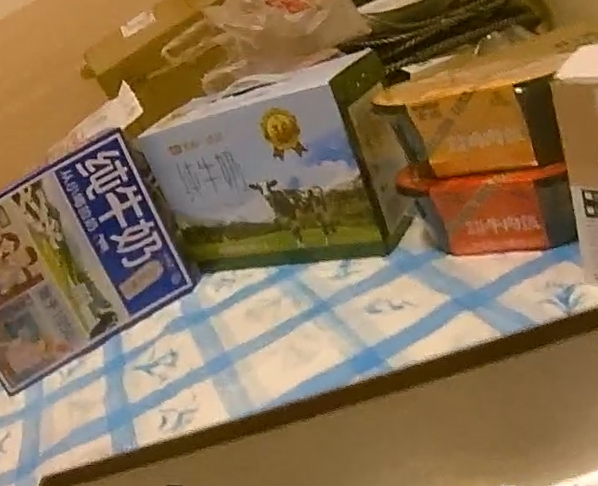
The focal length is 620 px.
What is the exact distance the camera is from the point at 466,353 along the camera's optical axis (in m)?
0.295

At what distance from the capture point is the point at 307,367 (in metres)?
0.542

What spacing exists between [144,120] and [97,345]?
0.988 ft

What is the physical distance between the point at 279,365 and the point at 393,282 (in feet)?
0.476

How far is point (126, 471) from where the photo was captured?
31.9 cm

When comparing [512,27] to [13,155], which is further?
[13,155]

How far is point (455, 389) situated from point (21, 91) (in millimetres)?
1353

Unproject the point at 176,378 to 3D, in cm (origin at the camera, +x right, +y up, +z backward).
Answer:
(-12.3, -13.2, -61.1)

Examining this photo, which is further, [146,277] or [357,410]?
[146,277]

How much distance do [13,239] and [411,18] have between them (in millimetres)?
884

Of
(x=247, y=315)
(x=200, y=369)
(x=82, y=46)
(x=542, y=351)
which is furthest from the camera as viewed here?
(x=82, y=46)

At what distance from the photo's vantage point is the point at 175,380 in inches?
23.94

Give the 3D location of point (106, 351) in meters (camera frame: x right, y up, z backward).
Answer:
(-0.233, -0.125, -0.729)

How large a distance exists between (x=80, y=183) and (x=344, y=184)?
0.308 metres

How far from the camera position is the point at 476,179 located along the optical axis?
0.571 m

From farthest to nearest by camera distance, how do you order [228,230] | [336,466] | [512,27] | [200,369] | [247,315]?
[512,27] → [228,230] → [247,315] → [200,369] → [336,466]

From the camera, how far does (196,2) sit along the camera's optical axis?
1.271 metres

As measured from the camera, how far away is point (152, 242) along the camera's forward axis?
76.0 cm

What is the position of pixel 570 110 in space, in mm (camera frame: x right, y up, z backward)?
(199, 105, -436)

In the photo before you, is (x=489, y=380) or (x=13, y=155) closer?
(x=489, y=380)

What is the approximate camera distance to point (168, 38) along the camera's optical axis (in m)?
1.235

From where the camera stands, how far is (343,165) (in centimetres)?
64.9

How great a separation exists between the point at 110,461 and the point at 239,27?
0.949 m
